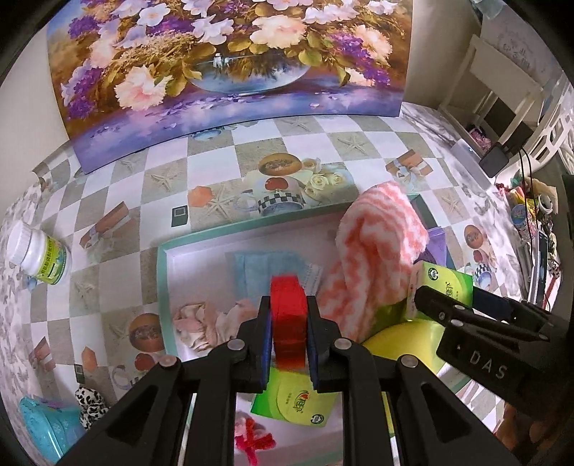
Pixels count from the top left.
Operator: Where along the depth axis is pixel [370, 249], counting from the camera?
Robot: 16.3 cm
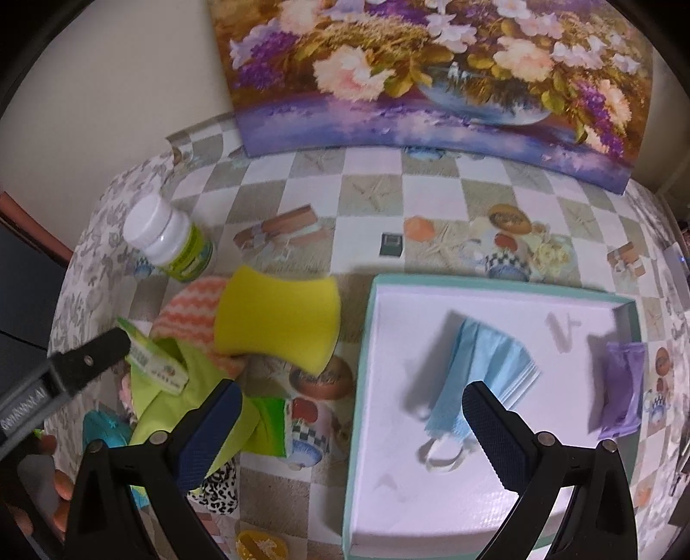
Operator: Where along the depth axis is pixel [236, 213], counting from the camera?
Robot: 28.0 cm
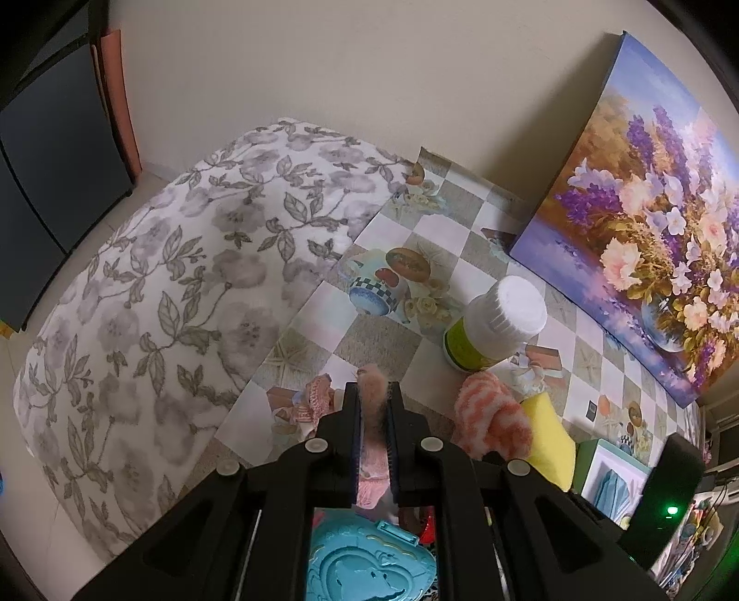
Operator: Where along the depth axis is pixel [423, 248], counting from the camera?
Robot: 33.2 cm
